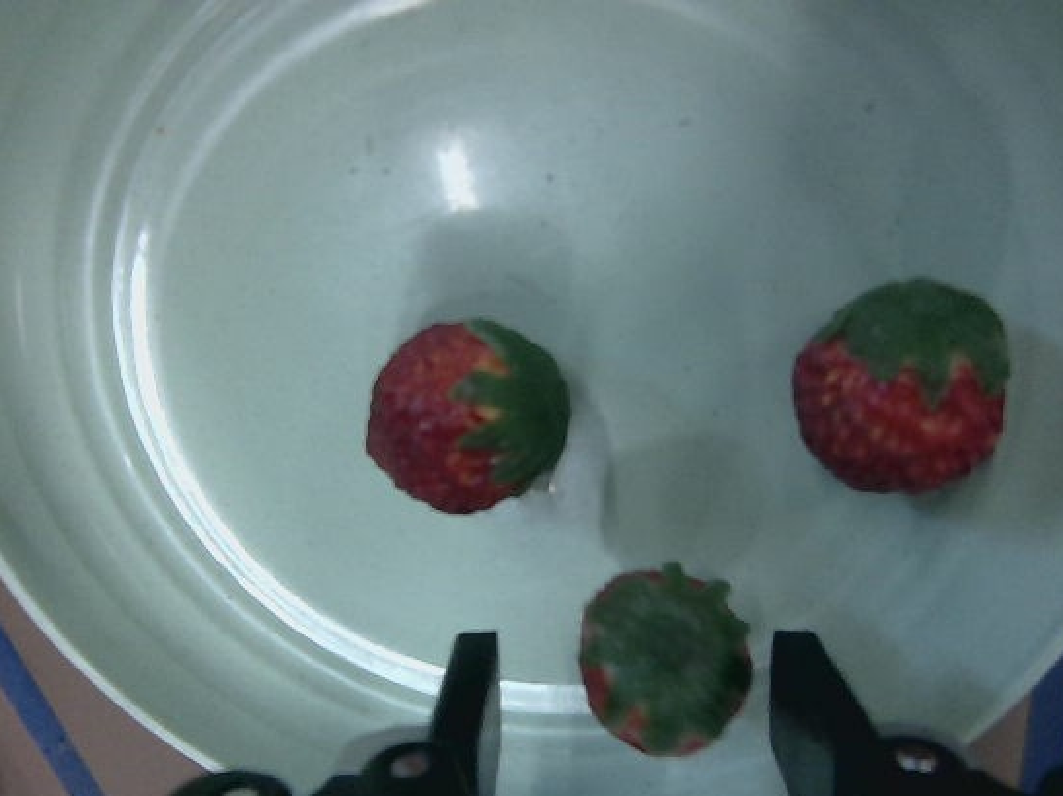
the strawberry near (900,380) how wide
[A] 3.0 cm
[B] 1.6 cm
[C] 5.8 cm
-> [A] 3.0 cm
